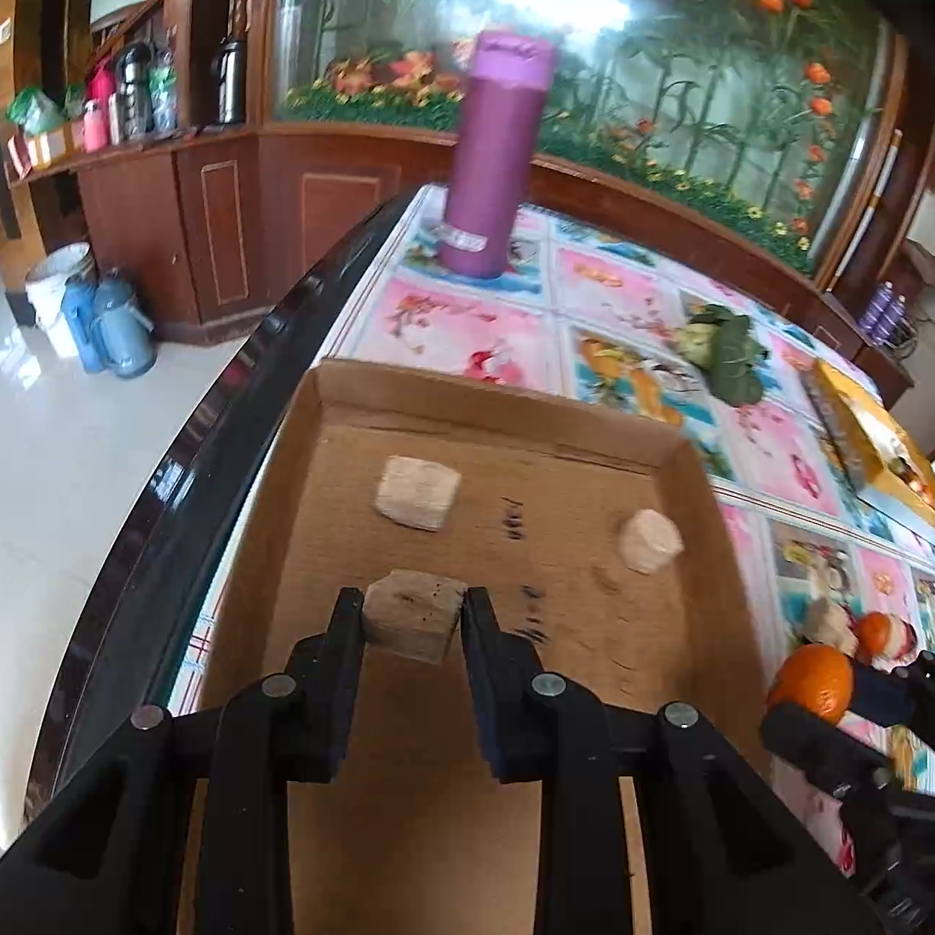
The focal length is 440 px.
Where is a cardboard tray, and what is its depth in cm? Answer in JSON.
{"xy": [416, 767], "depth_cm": 13.4}
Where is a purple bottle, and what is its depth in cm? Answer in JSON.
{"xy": [495, 150], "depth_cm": 25.5}
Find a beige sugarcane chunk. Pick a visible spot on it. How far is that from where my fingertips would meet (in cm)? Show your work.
Where the fingertips would meet: pixel (412, 599), depth ≈ 13.1 cm
Beige sugarcane chunk: pixel (413, 625), depth ≈ 10.2 cm
Forward = object depth - fingertip depth = 10.2 - 13.1 = -2.9 cm
Right of the fingertips ≈ 0.0 cm
Down from the fingertips ≈ -0.1 cm
Total distance = sqrt(forward^2 + right^2 + down^2) = sqrt((-2.9)^2 + 0.0^2 + (-0.1)^2) = 2.9 cm
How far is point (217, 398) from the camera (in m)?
0.227
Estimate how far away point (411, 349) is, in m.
0.273
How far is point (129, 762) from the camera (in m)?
0.051
